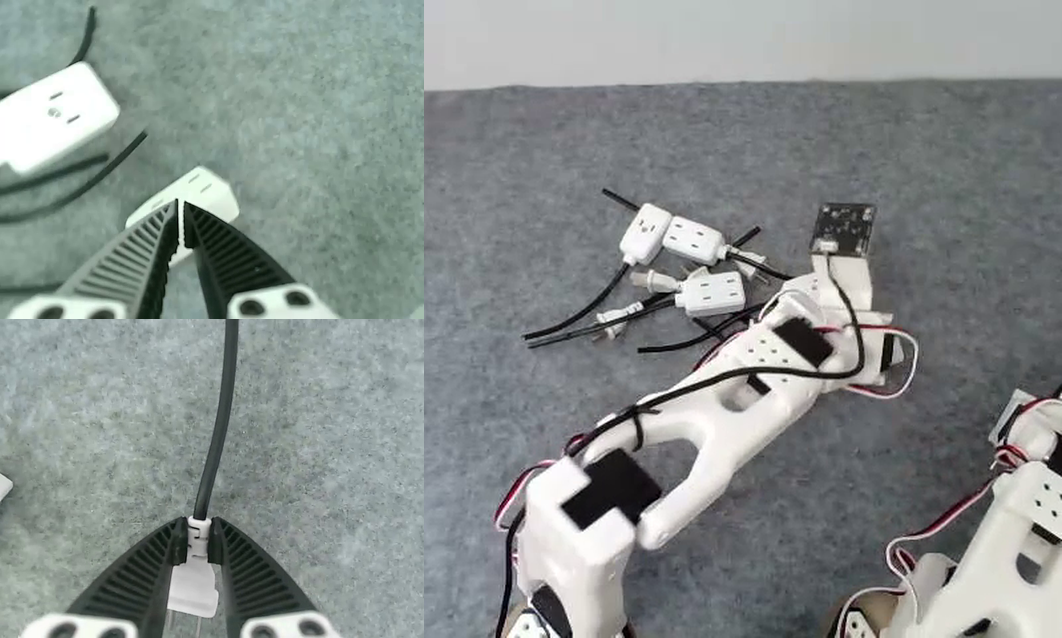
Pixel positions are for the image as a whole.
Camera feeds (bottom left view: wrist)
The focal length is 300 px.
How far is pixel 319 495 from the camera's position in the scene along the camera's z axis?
0.185 m

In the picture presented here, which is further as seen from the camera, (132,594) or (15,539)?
(15,539)

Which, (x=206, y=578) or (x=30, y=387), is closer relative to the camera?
(x=206, y=578)

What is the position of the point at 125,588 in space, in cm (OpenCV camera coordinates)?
(-2.8, 3.2, 8.8)

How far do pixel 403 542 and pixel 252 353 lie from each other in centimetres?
15.0

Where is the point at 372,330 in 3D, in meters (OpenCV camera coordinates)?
(0.102, -0.098, 0.199)

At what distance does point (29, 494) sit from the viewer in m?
0.179

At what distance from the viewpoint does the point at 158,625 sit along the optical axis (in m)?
0.089

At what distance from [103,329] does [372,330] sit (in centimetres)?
17.7

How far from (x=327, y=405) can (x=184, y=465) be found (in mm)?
99

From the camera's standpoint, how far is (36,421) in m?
0.184

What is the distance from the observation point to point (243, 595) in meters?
0.089

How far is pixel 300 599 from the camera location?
0.086 metres

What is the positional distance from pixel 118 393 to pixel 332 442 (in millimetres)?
138

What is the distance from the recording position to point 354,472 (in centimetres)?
18.8

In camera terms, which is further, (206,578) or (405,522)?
(405,522)

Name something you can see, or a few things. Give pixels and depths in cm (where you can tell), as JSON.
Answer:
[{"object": "grey mat", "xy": [344, 451], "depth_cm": 18.9}, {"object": "white plug", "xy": [193, 585], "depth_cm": 12.8}, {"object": "black cord", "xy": [222, 419]}]

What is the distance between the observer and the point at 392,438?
7.54 inches
